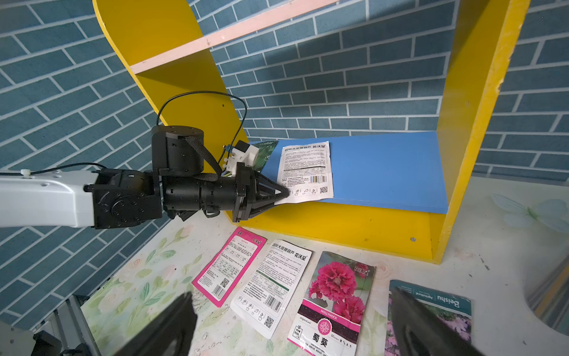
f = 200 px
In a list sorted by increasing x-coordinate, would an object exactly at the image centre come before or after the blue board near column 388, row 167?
Before.
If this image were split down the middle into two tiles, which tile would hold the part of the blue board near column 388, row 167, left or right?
Right.
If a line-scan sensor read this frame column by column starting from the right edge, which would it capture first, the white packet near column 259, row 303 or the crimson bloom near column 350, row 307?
The crimson bloom.
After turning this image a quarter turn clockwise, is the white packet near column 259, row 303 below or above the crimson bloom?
Above.
